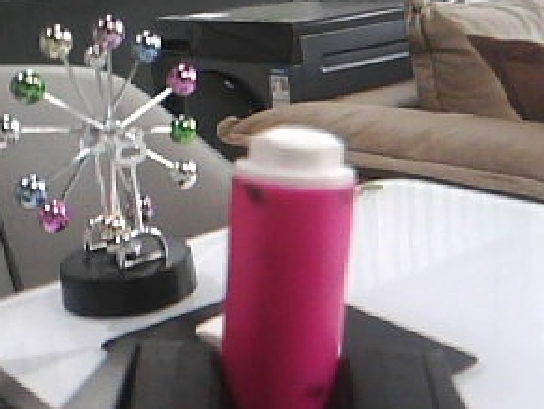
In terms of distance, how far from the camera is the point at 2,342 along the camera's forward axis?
0.65 metres

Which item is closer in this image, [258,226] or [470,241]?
[258,226]

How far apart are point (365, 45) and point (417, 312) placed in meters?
1.40

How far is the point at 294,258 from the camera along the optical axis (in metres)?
0.10

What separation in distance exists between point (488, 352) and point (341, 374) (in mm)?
489

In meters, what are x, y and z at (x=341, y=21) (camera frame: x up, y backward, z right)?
(0.384, -1.922, 0.145)

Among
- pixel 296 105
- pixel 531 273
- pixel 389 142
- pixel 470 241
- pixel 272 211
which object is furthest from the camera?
pixel 296 105

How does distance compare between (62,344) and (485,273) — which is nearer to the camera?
(62,344)

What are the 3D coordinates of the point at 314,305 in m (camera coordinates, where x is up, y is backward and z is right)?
(-0.011, -0.103, 0.005)

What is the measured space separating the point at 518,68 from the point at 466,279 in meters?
0.90

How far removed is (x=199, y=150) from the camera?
0.94 metres

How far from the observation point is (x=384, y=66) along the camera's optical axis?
2012 mm

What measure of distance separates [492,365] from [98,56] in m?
0.35

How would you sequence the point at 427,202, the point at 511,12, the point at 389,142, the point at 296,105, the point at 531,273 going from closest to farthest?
the point at 531,273 → the point at 427,202 → the point at 389,142 → the point at 296,105 → the point at 511,12

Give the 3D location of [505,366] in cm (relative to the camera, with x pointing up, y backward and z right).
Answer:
(-9.8, -55.5, 14.2)

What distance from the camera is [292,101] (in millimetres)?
1880

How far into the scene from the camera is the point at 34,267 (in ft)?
2.96

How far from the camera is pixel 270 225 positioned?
10.0 cm

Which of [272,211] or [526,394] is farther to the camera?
[526,394]

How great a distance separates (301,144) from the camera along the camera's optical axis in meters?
0.10

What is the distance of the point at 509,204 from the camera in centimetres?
86.5

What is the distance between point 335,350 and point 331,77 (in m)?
1.84

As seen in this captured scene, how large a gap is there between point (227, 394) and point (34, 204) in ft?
1.84
